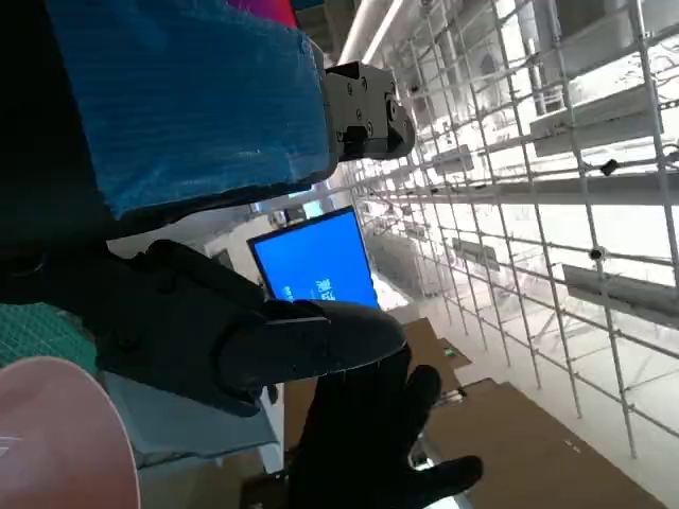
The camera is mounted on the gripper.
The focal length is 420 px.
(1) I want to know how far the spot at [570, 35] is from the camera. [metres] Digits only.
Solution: 2.76
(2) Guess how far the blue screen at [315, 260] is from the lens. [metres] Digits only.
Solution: 1.33
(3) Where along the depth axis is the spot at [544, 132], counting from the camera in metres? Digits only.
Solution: 3.28
